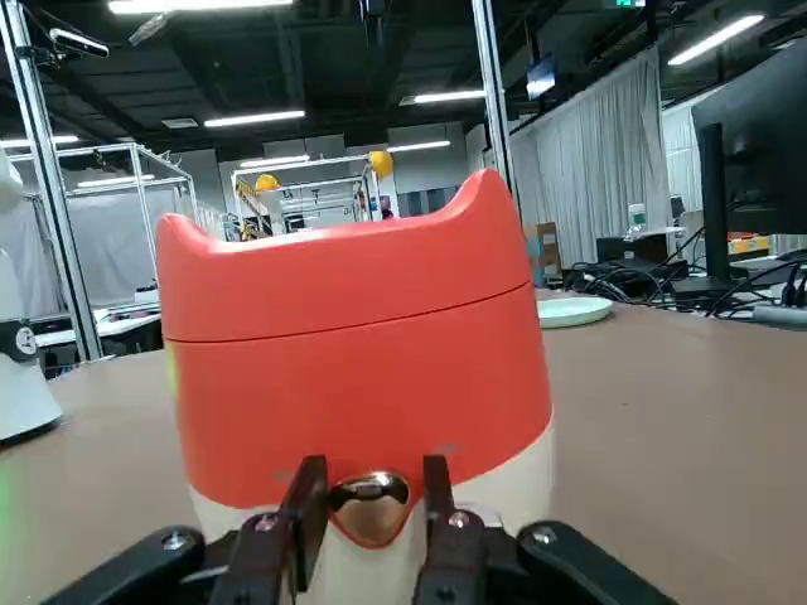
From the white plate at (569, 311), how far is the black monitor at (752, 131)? About 48.3 centimetres.
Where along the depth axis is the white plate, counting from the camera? About 85.6 centimetres.
